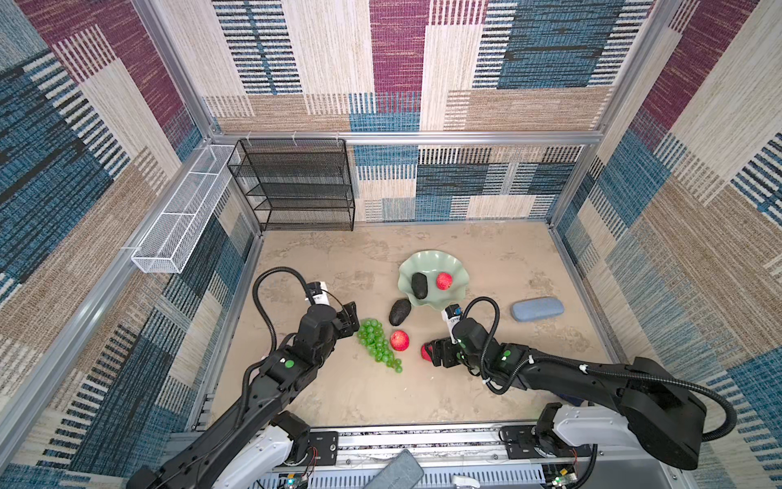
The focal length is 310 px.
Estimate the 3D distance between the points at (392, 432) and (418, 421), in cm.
7.2
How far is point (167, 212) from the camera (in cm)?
73.5
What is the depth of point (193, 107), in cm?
86.2
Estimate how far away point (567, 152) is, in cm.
104.7
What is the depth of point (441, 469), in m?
0.728
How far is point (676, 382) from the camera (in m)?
0.416
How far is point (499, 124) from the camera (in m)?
0.964
